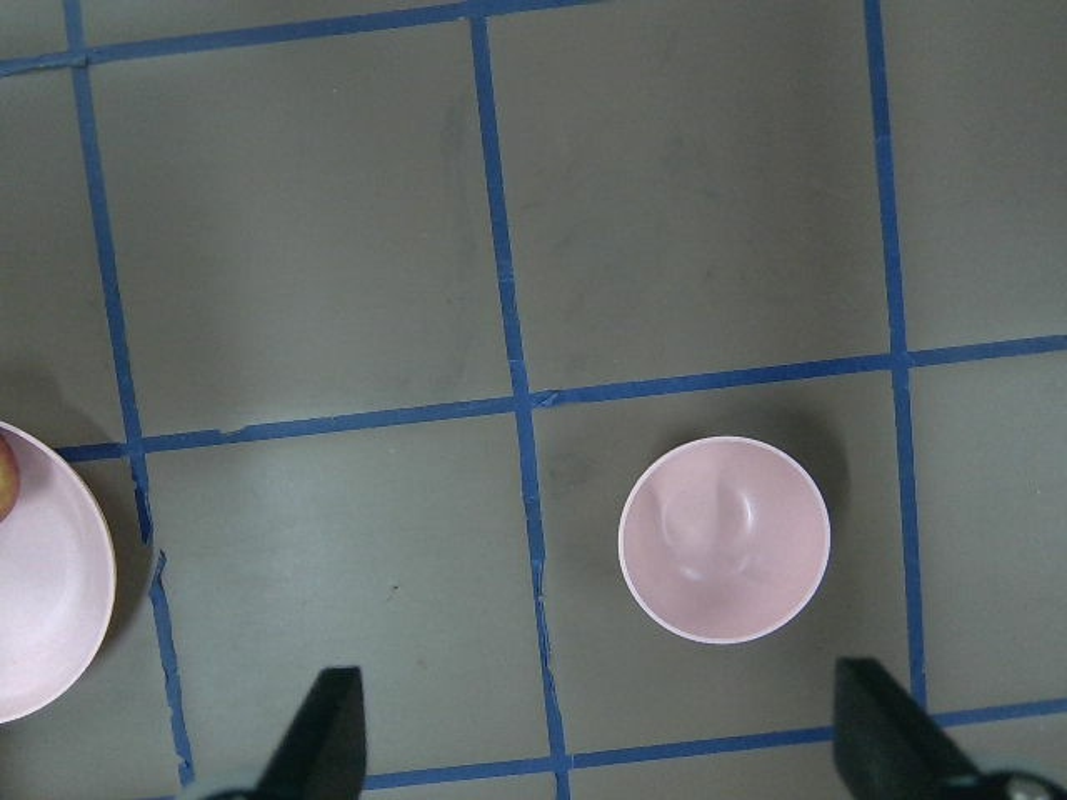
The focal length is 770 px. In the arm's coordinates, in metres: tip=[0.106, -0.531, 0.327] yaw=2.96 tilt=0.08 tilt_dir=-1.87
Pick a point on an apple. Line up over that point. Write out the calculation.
Apple: at (9, 467)
Going straight down, the gripper lands at: (556, 479)
Error right in the picture ≈ -0.326 m
Error up in the picture ≈ 0.018 m
Picture right, in the arm's axes = (cos(yaw), sin(yaw)) = (cos(2.96), sin(2.96)) = (-0.984, 0.181)
Picture up, in the arm's axes = (-sin(yaw), cos(yaw)) = (-0.181, -0.984)
Move = error right × picture right + error up × picture up = -0.326 × (-0.984, 0.181) + 0.018 × (-0.181, -0.984) = (0.318, -0.077) m
Target = tip + move = (0.106, -0.531) + (0.318, -0.077) = (0.424, -0.608) m
Length of the move = √(0.318² + (-0.077)²) = 0.327 m
Lined up before the move (within 0.02 m)? 0.327 ≥ 0.02, so no
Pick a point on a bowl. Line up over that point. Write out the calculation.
Bowl: at (724, 525)
Going straight down, the gripper lands at: (556, 479)
Error right in the picture ≈ 0.104 m
Error up in the picture ≈ -0.032 m
Picture right, in the arm's axes = (cos(yaw), sin(yaw)) = (cos(2.96), sin(2.96)) = (-0.984, 0.181)
Picture up, in the arm's axes = (-sin(yaw), cos(yaw)) = (-0.181, -0.984)
Move = error right × picture right + error up × picture up = 0.104 × (-0.984, 0.181) + (-0.032) × (-0.181, -0.984) = (-0.097, 0.050) m
Target = tip + move = (0.106, -0.531) + (-0.097, 0.050) = (0.009, -0.481) m
Length of the move = √((-0.097)² + 0.050²) = 0.109 m
Lined up before the move (within 0.02 m)? 0.109 ≥ 0.02, so no
